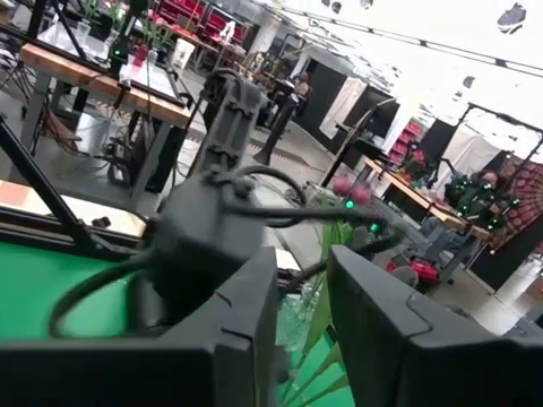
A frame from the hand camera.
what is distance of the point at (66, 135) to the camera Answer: 224.6 centimetres
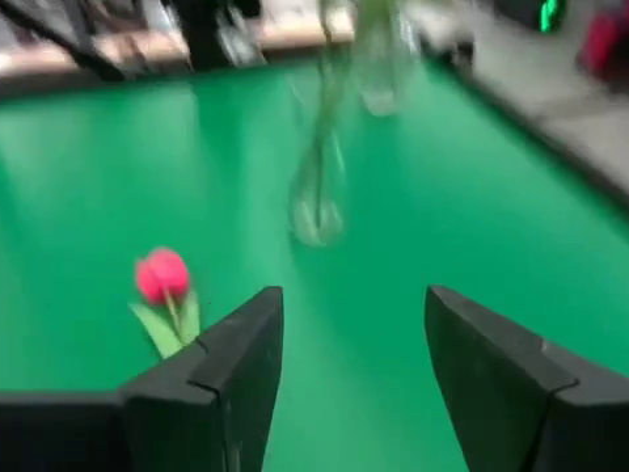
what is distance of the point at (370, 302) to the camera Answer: 36.4 centimetres
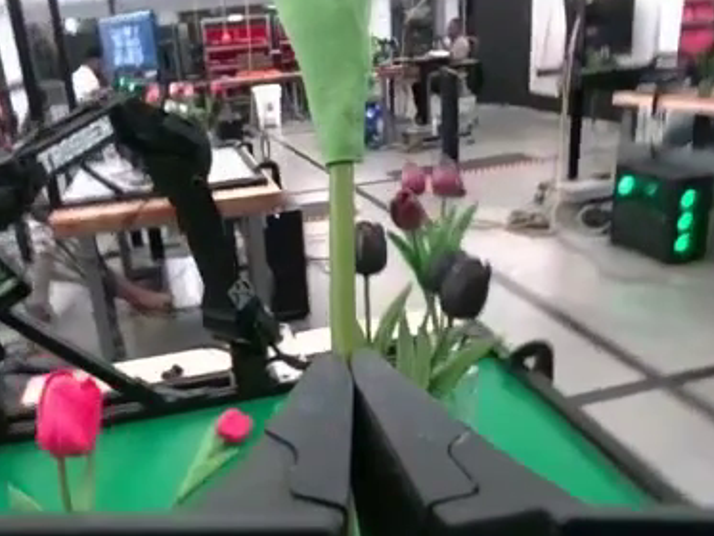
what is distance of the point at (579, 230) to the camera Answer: 429.6 centimetres
